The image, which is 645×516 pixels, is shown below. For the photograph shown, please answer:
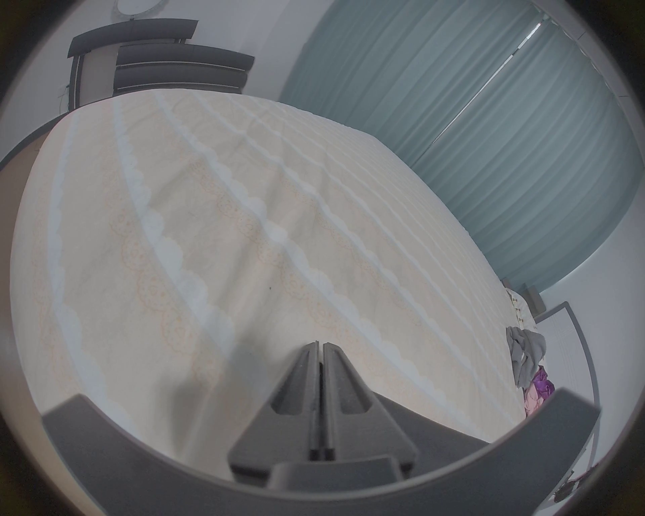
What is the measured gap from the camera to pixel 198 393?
60 millimetres

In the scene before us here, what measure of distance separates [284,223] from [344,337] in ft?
0.344

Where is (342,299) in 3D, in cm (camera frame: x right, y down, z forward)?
(1.7, 3.3, 13.7)

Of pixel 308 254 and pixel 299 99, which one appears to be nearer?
pixel 308 254

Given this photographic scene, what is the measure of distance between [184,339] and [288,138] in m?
0.318

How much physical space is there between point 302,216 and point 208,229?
0.281 ft

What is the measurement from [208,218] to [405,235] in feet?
0.897

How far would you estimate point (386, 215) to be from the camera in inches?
10.77

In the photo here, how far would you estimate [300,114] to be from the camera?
0.436m

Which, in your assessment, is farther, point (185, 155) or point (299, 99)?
point (299, 99)

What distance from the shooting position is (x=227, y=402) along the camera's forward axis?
65mm

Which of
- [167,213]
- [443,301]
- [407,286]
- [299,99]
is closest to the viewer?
[167,213]

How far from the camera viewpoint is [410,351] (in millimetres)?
142

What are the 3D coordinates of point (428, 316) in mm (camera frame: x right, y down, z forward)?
(130, 71, 186)

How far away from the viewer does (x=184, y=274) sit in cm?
8.7

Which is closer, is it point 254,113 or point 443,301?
point 443,301

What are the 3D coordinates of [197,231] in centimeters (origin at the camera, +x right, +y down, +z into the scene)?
(-8.5, -1.8, 10.4)

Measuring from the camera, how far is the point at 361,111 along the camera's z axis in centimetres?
120.7

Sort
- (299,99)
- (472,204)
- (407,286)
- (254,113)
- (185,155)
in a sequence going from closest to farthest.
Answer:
(185,155), (407,286), (254,113), (472,204), (299,99)

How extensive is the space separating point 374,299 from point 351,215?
4.30 inches

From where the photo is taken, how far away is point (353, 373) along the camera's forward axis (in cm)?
6.8

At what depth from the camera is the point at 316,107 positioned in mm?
1396

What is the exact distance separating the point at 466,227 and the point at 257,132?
5.304 feet
